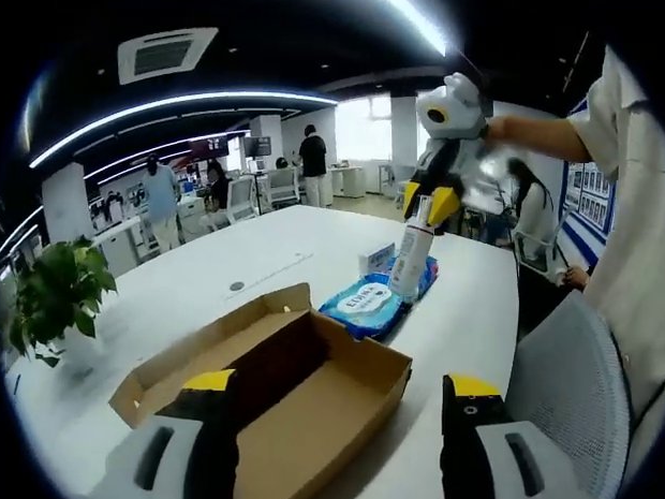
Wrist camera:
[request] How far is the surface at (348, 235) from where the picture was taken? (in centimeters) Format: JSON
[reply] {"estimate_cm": 80.1}
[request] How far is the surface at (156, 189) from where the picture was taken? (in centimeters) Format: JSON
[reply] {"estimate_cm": 188.7}
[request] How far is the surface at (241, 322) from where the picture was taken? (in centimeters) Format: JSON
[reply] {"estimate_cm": 37.5}
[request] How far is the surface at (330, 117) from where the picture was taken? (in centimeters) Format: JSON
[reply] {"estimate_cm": 496.1}
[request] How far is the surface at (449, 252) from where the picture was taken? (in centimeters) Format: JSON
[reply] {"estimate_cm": 64.1}
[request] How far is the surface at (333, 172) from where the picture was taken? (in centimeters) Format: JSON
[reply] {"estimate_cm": 446.8}
